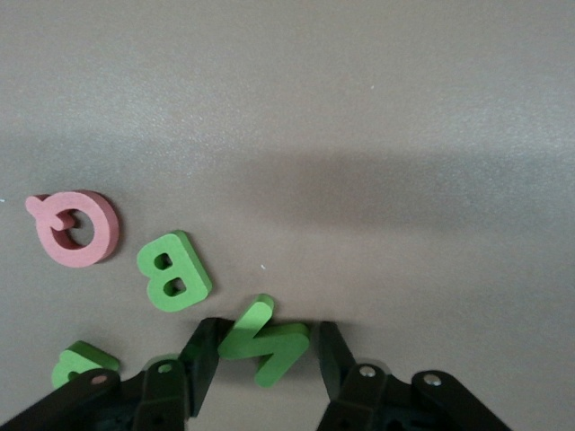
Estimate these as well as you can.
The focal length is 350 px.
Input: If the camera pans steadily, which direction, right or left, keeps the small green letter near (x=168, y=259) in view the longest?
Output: Left
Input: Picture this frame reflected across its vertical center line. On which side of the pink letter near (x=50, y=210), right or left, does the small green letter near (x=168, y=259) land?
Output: Left
